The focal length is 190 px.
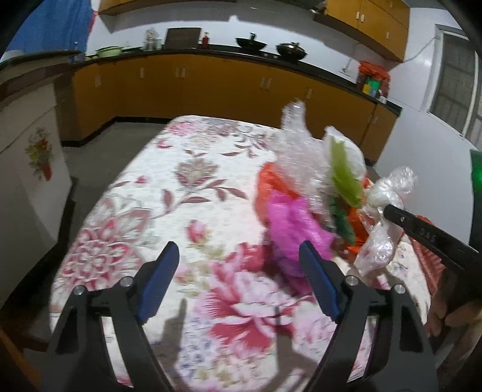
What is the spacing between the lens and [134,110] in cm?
150.8

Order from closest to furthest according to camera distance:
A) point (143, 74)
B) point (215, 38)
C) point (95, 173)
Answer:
1. point (95, 173)
2. point (143, 74)
3. point (215, 38)

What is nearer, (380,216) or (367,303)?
(367,303)

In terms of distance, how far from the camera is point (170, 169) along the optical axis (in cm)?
28.7

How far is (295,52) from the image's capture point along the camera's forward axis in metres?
1.266

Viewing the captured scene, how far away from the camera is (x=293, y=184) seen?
0.204m

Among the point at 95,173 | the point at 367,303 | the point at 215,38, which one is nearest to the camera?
the point at 367,303

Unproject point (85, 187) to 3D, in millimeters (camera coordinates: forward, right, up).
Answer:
(857, -965, 60)

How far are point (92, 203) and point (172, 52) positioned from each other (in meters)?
1.371

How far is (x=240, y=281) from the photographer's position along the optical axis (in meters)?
0.171

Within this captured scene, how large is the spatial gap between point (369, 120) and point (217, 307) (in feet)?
6.934

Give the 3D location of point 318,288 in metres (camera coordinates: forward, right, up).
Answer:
(0.075, 0.037, -0.044)

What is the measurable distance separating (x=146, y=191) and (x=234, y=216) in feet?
0.423

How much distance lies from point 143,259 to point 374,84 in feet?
8.255

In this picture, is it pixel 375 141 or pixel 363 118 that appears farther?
pixel 375 141

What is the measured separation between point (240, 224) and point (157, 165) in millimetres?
179

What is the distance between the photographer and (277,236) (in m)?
0.161

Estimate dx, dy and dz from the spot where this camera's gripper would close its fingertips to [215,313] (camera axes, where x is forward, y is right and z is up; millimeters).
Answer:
(11, -22, -70)

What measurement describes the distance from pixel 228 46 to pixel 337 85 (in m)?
1.211

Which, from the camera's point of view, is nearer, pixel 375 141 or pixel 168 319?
pixel 168 319

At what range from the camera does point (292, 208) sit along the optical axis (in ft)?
0.529

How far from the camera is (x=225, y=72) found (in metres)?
1.320

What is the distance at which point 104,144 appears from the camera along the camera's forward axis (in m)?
1.228

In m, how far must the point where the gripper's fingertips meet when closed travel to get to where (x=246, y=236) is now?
0.087

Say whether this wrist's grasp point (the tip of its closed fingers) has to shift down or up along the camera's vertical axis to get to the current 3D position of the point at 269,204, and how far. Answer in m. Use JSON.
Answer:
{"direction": "up", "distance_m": 0.027}

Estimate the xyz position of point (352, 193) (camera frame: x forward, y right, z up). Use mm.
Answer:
(179, 125, 4)

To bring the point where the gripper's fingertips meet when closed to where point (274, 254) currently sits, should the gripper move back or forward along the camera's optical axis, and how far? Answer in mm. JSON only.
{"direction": "forward", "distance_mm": 60}
